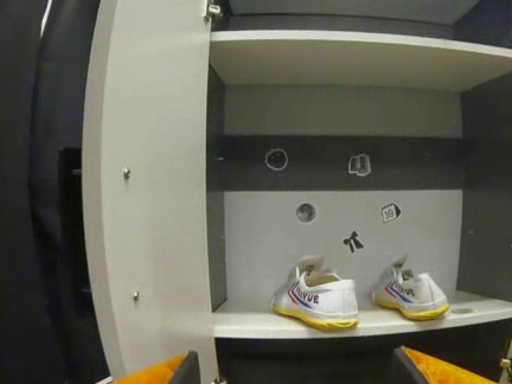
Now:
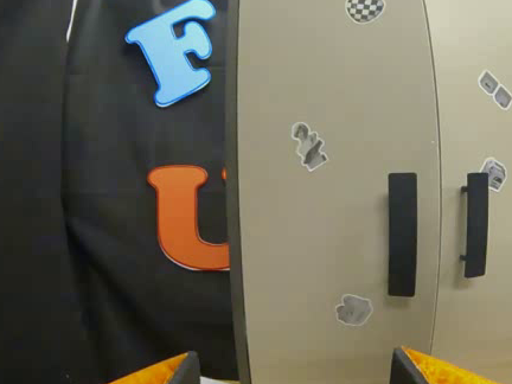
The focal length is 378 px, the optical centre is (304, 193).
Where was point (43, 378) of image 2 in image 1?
[9, 367]
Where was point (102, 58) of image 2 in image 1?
[76, 45]
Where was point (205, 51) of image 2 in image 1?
hidden
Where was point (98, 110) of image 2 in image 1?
[70, 96]
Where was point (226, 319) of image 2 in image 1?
hidden
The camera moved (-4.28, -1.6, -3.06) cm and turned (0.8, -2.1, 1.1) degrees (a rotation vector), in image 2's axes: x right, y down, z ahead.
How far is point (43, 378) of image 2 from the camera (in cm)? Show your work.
Match in image 1: (9, 367)
Lens distortion: too large to triangulate
Depth by eye ~ 69.0 cm
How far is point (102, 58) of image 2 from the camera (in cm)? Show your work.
Match in image 1: (76, 45)
Lens distortion: too large to triangulate
Depth by eye ~ 92.4 cm
